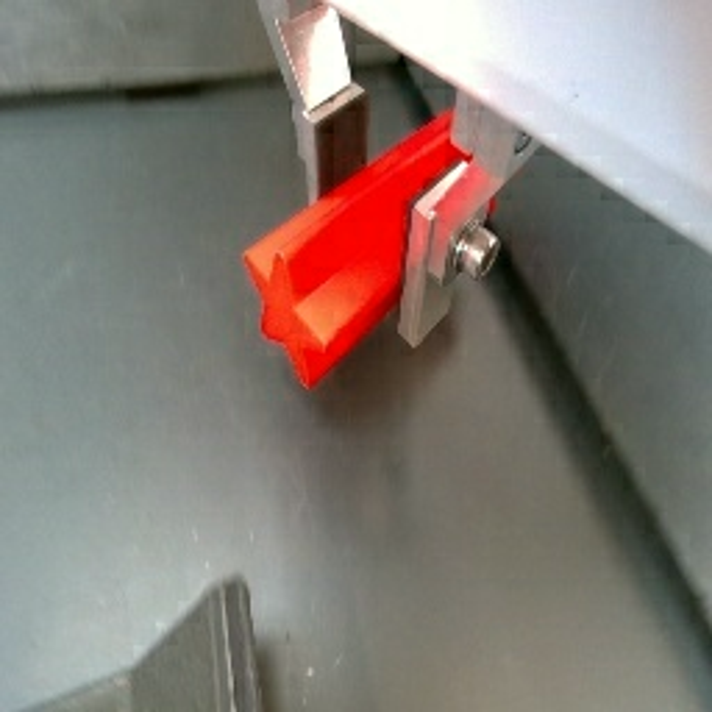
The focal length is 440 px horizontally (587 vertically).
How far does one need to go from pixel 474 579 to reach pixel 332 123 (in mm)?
112

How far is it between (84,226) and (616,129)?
192mm

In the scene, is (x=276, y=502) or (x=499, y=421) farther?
(x=499, y=421)

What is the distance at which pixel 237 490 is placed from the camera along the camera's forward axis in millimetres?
135

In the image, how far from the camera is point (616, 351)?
147 mm

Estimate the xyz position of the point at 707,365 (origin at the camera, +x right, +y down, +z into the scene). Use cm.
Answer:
(10.9, 0.1, 13.0)

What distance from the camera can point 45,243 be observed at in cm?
17.5

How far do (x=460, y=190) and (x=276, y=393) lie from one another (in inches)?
3.11

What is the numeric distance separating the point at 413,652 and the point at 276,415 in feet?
0.226

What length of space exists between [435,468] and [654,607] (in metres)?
0.071

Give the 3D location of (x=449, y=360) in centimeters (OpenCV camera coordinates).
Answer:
(3.9, 0.0, 16.6)

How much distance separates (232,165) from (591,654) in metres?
0.201

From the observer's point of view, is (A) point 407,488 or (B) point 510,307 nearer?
(A) point 407,488

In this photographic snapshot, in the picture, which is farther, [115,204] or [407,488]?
[115,204]

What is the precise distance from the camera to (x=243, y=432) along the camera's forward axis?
14.5 cm

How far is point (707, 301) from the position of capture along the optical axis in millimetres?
134

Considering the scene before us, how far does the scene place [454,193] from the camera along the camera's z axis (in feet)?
0.368

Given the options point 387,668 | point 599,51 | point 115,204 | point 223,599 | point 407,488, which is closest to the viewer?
point 599,51

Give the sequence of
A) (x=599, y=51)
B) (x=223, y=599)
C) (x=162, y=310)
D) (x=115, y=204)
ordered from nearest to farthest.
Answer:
(x=599, y=51)
(x=223, y=599)
(x=162, y=310)
(x=115, y=204)

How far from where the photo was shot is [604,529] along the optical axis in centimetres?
14.0

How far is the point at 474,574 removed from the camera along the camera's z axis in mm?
130

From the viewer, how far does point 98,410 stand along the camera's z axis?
0.143m

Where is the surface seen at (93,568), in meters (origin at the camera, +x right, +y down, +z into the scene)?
(-0.071, 0.044, 0.121)
